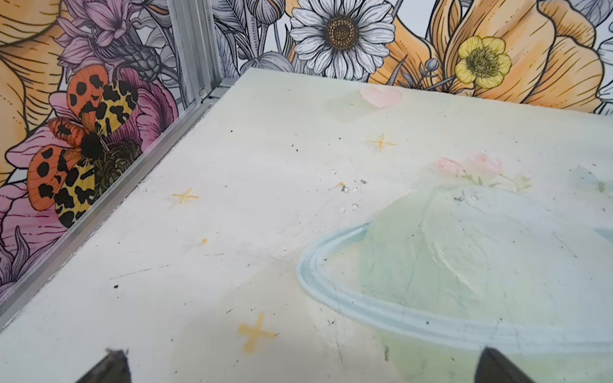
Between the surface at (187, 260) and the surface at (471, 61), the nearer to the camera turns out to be the surface at (187, 260).
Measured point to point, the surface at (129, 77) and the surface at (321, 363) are 337 mm apart.
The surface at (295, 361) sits 207 mm from the camera.
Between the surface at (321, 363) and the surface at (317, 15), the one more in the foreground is the surface at (321, 363).
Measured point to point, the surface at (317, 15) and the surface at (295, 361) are 363 mm apart.
